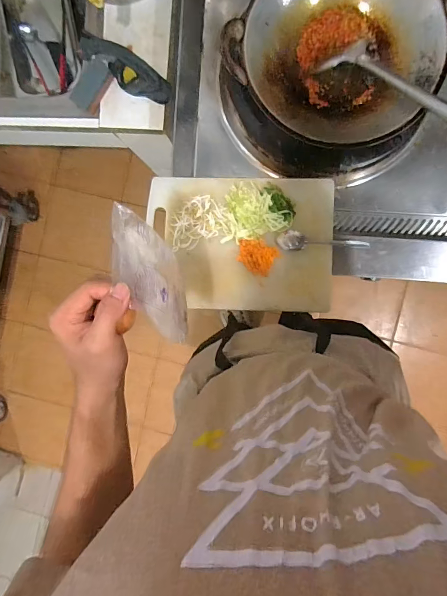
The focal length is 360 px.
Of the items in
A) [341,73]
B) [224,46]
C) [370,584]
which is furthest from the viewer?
[341,73]

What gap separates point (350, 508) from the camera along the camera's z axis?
8.18 inches

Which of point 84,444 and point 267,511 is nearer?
point 267,511

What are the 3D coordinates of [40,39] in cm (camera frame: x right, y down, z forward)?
(-44.5, -62.9, 81.7)

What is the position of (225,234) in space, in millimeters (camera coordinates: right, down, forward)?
(3, -118, 636)

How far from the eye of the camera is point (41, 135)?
1.31 meters

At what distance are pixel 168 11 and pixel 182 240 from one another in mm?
477

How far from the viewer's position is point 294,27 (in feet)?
1.92

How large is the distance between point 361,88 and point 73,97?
567 mm

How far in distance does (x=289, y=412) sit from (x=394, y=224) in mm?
499

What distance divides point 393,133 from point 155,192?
1.396 feet

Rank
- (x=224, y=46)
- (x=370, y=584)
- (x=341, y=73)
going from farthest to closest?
1. (x=341, y=73)
2. (x=224, y=46)
3. (x=370, y=584)

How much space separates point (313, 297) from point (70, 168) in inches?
48.36

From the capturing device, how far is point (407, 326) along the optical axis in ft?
4.56

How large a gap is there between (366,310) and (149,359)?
0.88 meters

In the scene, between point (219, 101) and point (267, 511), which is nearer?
point (267, 511)

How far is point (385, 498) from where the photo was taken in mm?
211

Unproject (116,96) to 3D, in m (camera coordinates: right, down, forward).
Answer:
(-0.224, -0.422, 0.712)

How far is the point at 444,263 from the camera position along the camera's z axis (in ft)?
2.11

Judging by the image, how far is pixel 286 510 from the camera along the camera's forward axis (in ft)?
0.69

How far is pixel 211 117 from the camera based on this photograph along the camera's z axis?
666 millimetres

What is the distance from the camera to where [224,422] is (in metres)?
0.31

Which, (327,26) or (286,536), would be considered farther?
(327,26)
